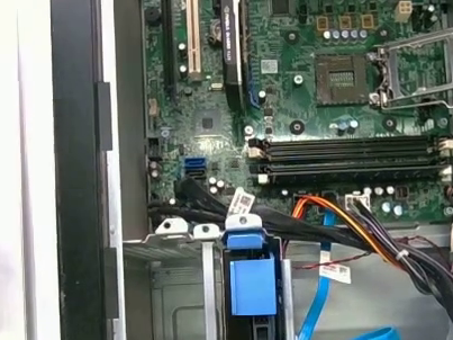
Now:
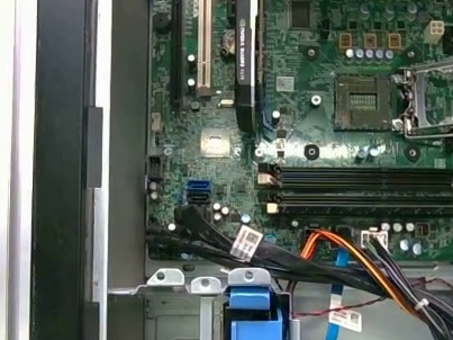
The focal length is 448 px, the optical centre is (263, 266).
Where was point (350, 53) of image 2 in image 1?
[327, 35]
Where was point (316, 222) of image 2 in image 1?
[304, 190]
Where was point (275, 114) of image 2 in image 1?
[262, 94]
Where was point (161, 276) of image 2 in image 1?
[167, 225]
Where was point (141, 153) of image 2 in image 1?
[140, 136]
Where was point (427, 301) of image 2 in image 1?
[407, 251]
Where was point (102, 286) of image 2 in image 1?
[118, 234]
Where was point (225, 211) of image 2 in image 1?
[220, 184]
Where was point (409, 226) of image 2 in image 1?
[390, 189]
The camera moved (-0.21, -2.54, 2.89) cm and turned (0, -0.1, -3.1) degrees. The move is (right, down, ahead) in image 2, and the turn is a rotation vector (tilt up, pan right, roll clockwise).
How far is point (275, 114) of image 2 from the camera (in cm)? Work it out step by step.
Same point in image 1: (262, 94)
Lens distortion: small
Without the rotation = (262, 94) rotated by (0, 0.1, 3.1) degrees = (272, 94)
Shift in y = 94 − 114 = -20 px
Pixels from centre = 94 − 266 = -172 px
Depth = (focal length × move down − pixels from centre × move ahead) / shift = (448 × (-2.54) − (-172) × 2.89) / (-20) = (-1137.92 − (-497.08)) / (-20) = -640.84 / (-20) = 32.0 cm
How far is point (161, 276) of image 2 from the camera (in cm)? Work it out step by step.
Same point in image 1: (167, 225)
Lens distortion: small
Without the rotation = (167, 225) rotated by (0, 0.1, 3.1) degrees = (170, 220)
Shift in y = 220 − 276 = -56 px
Pixels from centre = 220 − 266 = -46 px
Depth = (focal length × move down − pixels from centre × move ahead) / shift = (448 × (-2.54) − (-46) × 2.89) / (-56) = (-1137.92 − (-132.94)) / (-56) = -1004.98 / (-56) = 17.9 cm
